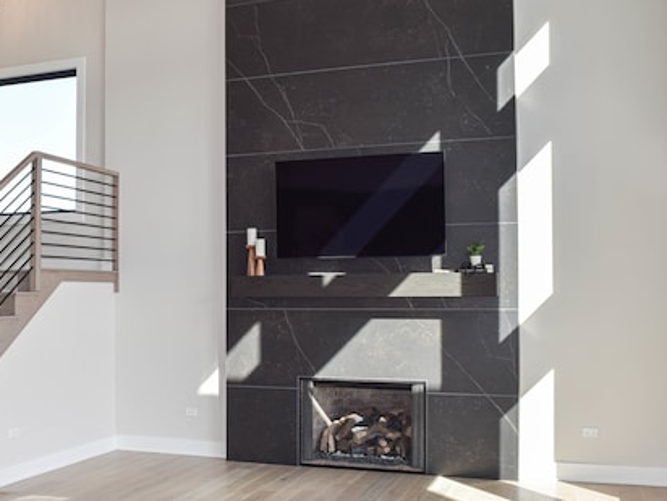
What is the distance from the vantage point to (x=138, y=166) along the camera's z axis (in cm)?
744

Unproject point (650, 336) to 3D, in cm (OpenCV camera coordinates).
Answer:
(226, 62, 611)

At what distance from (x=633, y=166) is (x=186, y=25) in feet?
13.0

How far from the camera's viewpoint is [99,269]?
7.58 meters

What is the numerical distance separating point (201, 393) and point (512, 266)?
284cm

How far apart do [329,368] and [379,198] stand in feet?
4.66

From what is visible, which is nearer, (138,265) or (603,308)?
(603,308)

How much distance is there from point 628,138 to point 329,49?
242 centimetres

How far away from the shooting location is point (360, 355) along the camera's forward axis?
6.59m

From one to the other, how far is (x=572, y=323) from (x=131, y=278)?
3771 mm

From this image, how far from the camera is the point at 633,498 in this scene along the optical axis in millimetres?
5678

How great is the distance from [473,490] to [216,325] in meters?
2.58

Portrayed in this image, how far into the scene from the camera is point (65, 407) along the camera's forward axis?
21.7 ft

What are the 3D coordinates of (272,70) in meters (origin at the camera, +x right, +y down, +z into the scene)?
(-0.52, -1.52, 7.01)

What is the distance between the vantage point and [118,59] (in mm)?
7586

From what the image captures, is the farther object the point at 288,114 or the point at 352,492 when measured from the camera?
the point at 288,114

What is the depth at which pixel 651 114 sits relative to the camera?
6195 mm

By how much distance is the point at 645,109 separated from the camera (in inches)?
244

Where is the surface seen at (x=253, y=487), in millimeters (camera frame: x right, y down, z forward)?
(-583, 1720, 5919)

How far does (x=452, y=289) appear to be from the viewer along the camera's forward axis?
6243mm
